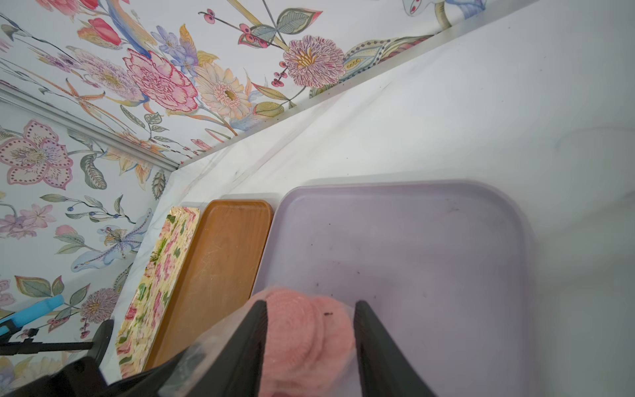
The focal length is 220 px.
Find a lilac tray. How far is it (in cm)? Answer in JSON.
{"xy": [422, 248], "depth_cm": 15.6}
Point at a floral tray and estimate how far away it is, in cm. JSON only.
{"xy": [140, 327], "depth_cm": 45.7}
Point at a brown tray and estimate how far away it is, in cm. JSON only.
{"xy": [215, 283], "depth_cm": 32.3}
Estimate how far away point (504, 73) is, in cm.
16.6
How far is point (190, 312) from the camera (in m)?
0.34
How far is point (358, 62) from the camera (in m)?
0.30
